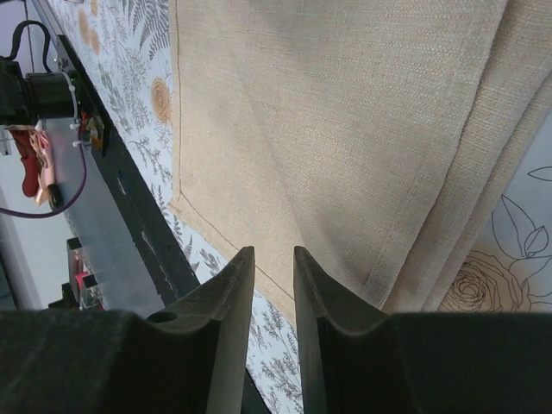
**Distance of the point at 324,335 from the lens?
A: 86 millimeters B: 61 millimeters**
B

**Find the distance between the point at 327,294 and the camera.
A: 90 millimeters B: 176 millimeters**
A

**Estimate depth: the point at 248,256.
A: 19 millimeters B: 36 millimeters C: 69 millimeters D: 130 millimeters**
D

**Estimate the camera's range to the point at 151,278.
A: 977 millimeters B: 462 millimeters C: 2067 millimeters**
B

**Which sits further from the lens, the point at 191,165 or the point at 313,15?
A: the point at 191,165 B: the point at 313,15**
A

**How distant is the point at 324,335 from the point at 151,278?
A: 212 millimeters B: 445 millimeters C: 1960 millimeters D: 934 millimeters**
B

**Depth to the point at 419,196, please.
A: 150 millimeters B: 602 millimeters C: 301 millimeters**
A

